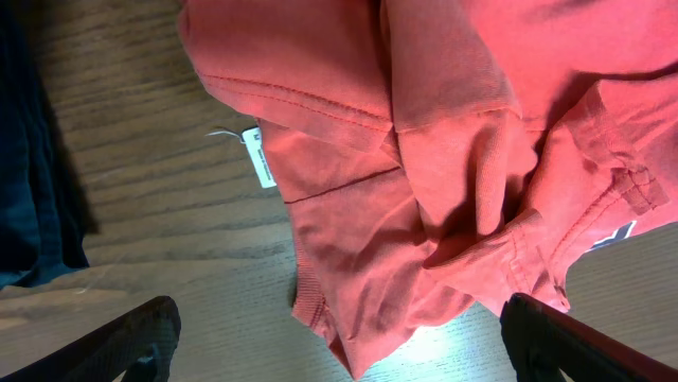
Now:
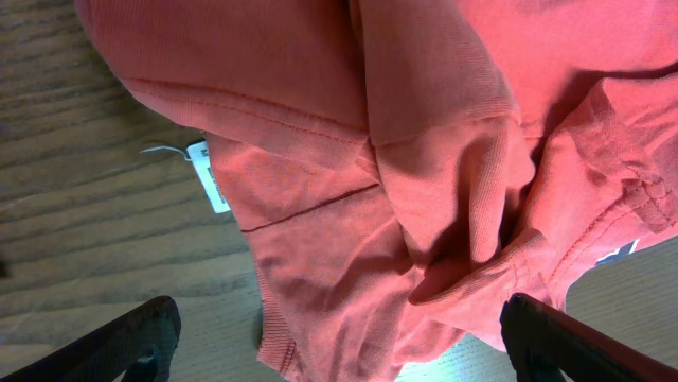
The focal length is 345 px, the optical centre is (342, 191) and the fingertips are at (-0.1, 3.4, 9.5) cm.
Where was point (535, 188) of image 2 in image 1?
[537, 175]
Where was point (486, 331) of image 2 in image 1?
[489, 296]
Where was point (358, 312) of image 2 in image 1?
[379, 275]
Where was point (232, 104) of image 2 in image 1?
[284, 97]
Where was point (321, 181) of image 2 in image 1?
[351, 163]
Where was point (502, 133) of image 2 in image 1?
[501, 123]
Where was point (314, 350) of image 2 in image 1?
[341, 304]
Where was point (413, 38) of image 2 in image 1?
[430, 46]
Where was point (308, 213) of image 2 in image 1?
[340, 190]
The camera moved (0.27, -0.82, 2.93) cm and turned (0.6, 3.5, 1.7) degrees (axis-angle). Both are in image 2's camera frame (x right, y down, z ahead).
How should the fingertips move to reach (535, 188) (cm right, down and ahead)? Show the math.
Match in image 1: (537, 175)
Lens distortion: small
With the camera's turn undone = (537, 175) rotated by (-0.6, -3.5, -1.7) degrees = (510, 174)
Disparity in x = 510 - 535 = -25 px
Pixels from centre = 510 - 342 = 168 px
Depth = (focal length * move right - pixels from centre * move ahead) / disparity = (345 * 0.27 - 168 * 2.93) / (-25) = (93.15 - 492.24) / (-25) = -399.09 / (-25) = 16.0 cm
Right of the camera = (x - centre x) * depth / focal length = (535 - 342) * 16.0 / 345 = 9.0 cm
Down from the camera = (y - centre y) * depth / focal length = (188 - 191) * 16.0 / 345 = -0.1 cm
Offset = (right, down, depth) - fingertips = (9.0, -0.1, 16.0) - (-0.1, 3.4, 9.5) = (9.1, -3.5, 6.5) cm
If I closed now, would that point be between the fingertips? no
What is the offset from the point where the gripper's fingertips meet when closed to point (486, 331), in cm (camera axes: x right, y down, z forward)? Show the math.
Match in image 1: (489, 296)
Lens distortion: small
With the camera's turn undone = (489, 296) rotated by (-0.6, -3.5, -1.7) degrees = (468, 293)
Disparity in y = 293 - 331 = -38 px
Pixels from centre = 293 - 191 = 102 px
Depth = (focal length * move down - pixels from centre * move ahead) / disparity = (345 * (-0.82) - 102 * 2.93) / (-38) = (-282.9 - 298.86) / (-38) = -581.76 / (-38) = 15.3 cm
Right of the camera = (x - centre x) * depth / focal length = (486 - 342) * 15.3 / 345 = 6.4 cm
Down from the camera = (y - centre y) * depth / focal length = (331 - 191) * 15.3 / 345 = 6.2 cm
Offset = (right, down, depth) - fingertips = (6.4, 6.2, 15.3) - (-0.1, 3.4, 9.5) = (6.5, 2.8, 5.8) cm
If I closed now, would that point be between the fingertips? no
